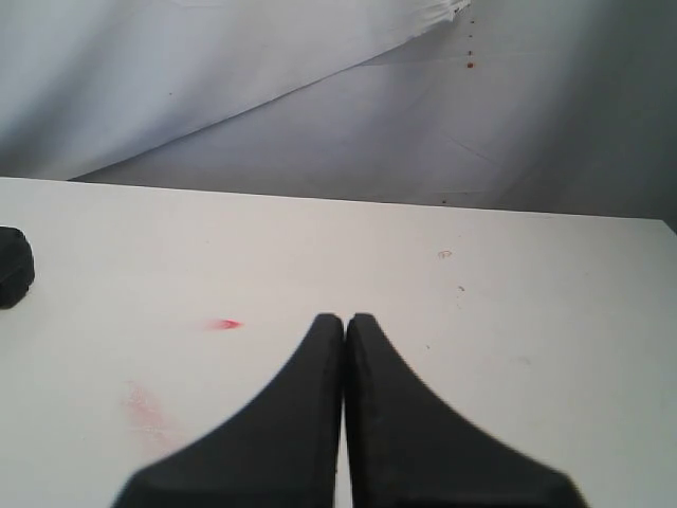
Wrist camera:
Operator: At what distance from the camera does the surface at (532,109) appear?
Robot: 92.4 cm.
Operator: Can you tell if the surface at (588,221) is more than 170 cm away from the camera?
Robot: No.
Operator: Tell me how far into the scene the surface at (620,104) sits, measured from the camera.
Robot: 91.3 cm.
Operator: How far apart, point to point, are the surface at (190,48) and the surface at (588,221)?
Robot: 68.6 cm.
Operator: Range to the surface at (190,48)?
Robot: 89.9 cm.
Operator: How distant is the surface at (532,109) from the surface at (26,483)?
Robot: 88.6 cm.
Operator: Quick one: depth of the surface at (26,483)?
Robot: 32.4 cm.
